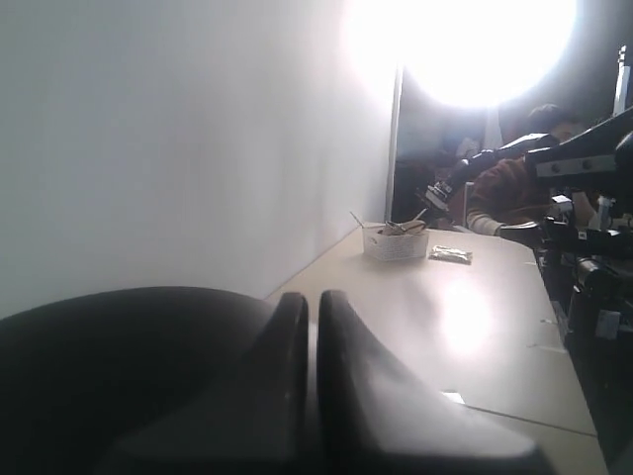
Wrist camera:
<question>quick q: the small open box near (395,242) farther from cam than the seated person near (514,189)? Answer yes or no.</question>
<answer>no</answer>
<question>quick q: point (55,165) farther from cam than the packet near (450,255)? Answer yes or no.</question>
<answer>no</answer>
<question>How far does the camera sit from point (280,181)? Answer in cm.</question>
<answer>I'd say 106.8 cm.</answer>
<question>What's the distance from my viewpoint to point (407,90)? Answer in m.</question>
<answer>It's about 2.166 m away.</answer>
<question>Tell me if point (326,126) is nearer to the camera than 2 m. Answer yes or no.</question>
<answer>yes</answer>
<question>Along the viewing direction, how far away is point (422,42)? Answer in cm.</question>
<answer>Looks like 240.5 cm.</answer>
